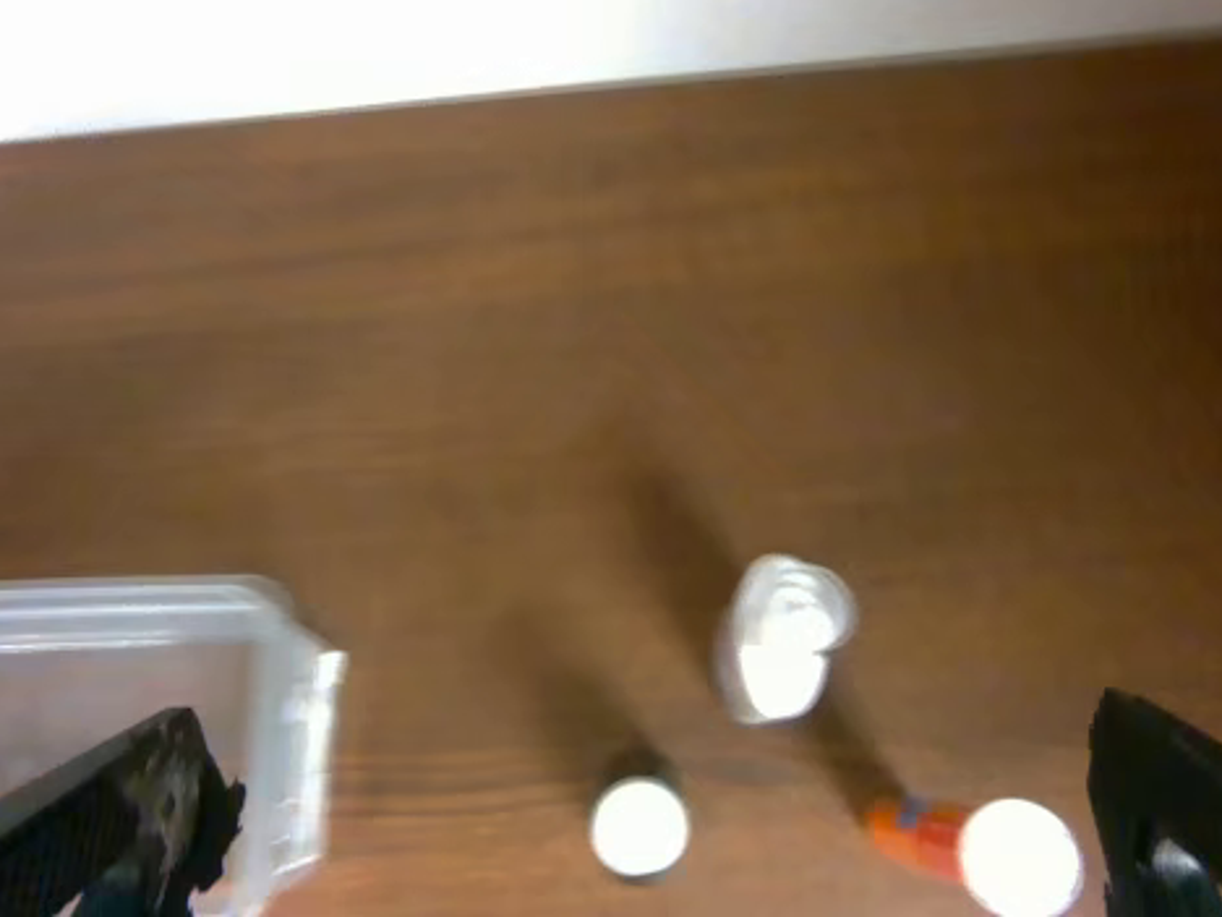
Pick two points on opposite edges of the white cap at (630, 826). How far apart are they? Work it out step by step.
Real size ≈ 3.3 cm
Opposite edges: (591, 826), (688, 826)
Apparent size = 688 − 591 = 97 px
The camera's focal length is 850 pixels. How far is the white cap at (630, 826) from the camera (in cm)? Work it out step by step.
Depth = focal length × real size / apparent size = 850 × 3.3 / 97 = 28.9 cm
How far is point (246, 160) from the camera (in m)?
0.525
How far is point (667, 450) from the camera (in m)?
0.451
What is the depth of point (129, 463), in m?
0.455
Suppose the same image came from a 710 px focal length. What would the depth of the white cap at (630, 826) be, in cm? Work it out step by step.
Depth = focal length × real size / apparent size = 710 × 3.3 / 97 = 24.2 cm
